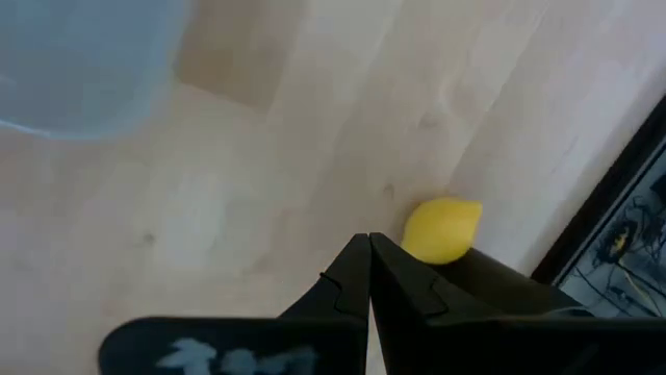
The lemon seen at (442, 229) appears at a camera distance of 0.217 m.
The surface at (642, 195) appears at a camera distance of 0.300 m.
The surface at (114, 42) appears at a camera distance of 0.144 m.
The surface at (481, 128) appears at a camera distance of 0.235 m.
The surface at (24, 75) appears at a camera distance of 0.138 m.
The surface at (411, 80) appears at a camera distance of 0.203 m.
